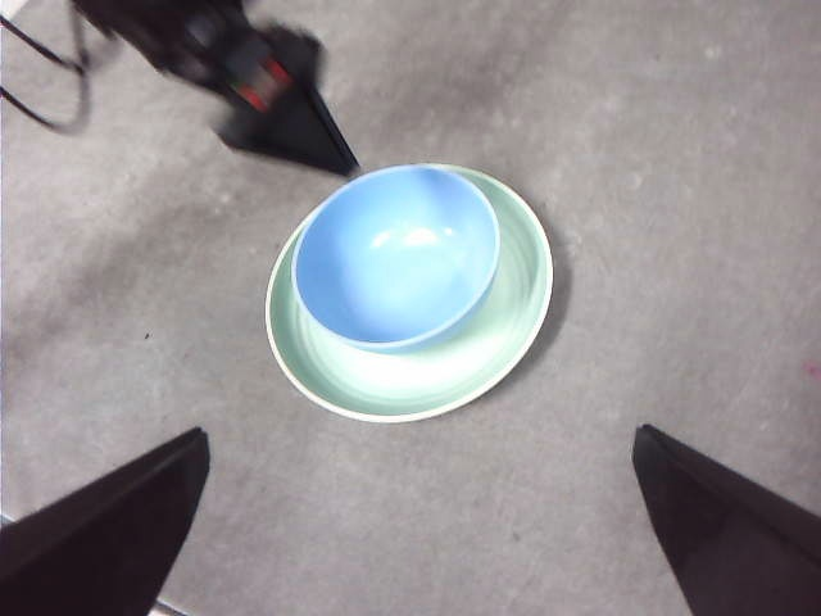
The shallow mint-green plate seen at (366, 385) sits 39.1 cm from the camera.
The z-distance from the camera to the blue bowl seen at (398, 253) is 43.4 cm.
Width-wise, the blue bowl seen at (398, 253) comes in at 13.2 cm.
